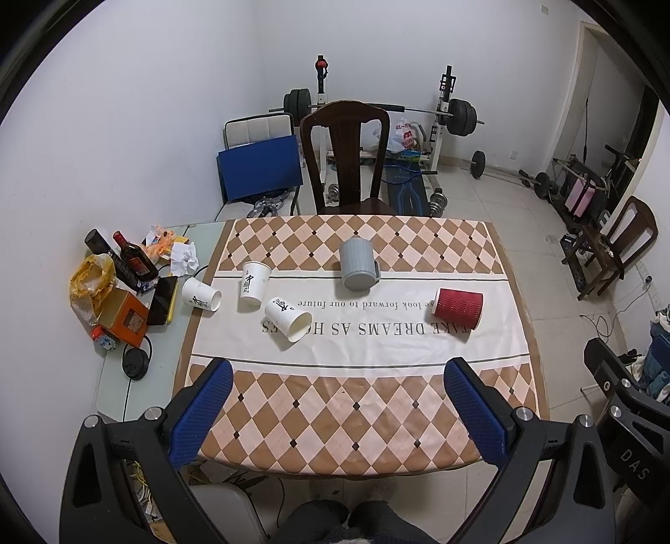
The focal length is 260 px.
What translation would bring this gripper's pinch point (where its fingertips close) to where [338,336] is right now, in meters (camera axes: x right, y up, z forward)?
(0.003, -0.088, 0.440)

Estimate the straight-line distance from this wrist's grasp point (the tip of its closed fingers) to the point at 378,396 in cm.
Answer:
42.0

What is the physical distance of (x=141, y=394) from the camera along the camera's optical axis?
47.2 cm

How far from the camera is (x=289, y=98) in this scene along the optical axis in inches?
62.24

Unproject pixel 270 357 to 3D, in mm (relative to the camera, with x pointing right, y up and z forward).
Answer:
(-148, -170, 542)

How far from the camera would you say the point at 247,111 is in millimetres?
1473

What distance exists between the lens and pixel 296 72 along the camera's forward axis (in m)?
1.642

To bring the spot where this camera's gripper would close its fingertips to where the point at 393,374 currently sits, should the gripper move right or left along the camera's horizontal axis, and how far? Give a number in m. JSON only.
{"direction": "right", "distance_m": 0.120}

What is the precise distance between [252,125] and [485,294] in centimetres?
142.0

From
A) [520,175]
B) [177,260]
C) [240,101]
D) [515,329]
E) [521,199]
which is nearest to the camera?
[515,329]

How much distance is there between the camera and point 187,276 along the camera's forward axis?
68.2 cm

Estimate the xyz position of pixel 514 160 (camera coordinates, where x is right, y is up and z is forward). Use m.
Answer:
(2.053, 1.406, 2.192)

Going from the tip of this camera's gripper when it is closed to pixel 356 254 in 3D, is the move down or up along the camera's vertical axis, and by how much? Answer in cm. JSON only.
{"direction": "up", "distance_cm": 10.0}

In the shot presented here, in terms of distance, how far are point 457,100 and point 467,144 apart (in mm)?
731

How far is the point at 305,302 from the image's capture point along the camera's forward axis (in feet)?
2.048

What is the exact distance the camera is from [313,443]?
1.423 feet

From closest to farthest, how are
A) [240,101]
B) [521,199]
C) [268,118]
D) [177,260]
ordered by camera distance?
[177,260], [268,118], [240,101], [521,199]

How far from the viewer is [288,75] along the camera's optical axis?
5.441 ft

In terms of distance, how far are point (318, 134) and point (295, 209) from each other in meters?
1.243

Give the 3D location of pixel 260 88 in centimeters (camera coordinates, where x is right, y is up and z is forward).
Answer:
(-63.6, 160.7, 162.6)

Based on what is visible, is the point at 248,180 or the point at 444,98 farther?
the point at 444,98

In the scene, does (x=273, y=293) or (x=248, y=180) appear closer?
(x=273, y=293)

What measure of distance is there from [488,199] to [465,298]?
210.7cm

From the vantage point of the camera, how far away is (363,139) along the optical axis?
210.9 centimetres

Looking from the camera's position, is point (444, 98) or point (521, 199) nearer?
point (444, 98)

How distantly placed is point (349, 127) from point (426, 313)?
0.929m

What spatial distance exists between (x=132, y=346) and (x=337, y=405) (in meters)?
0.570
